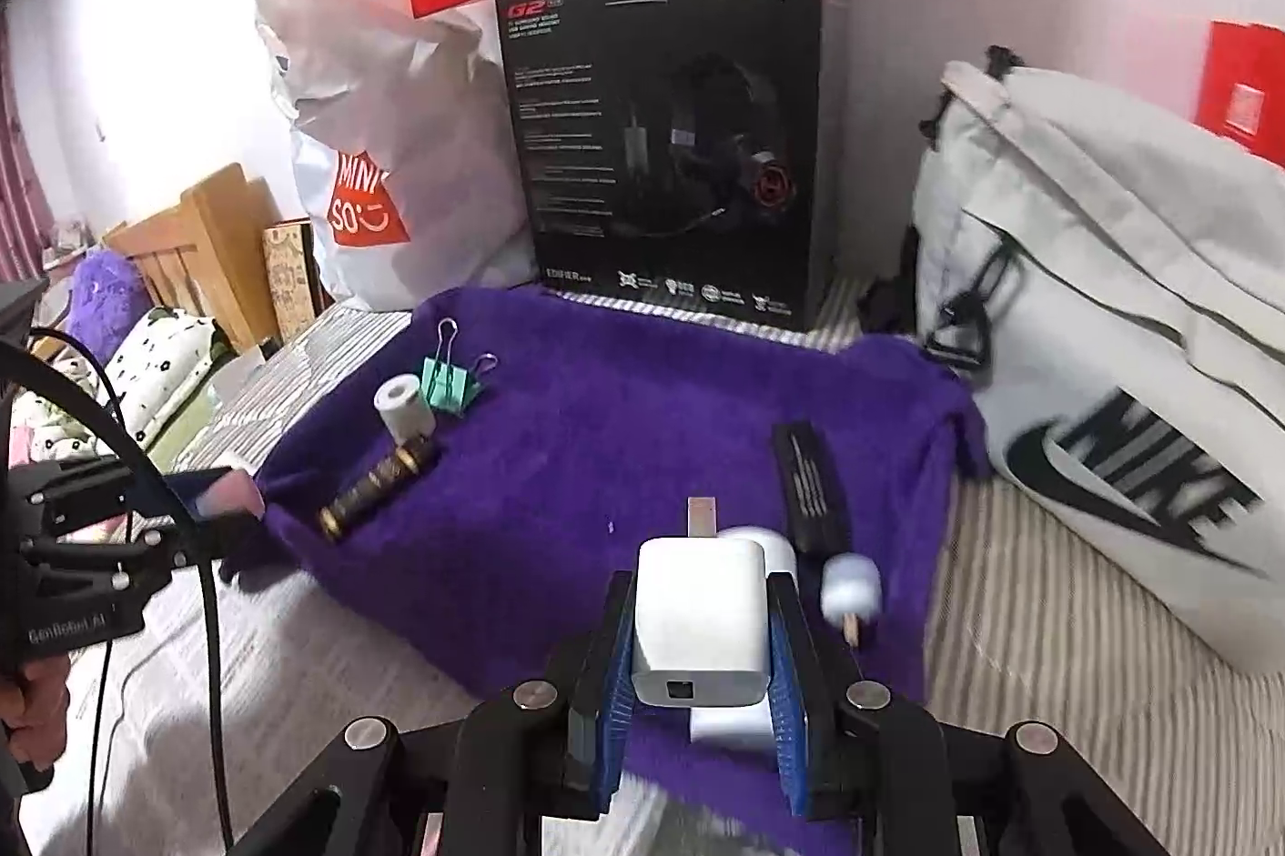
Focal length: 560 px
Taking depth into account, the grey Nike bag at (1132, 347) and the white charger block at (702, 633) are 7.9 inches apart.
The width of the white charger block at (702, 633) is 1.0 inches.
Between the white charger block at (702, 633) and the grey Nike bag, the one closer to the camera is the white charger block.
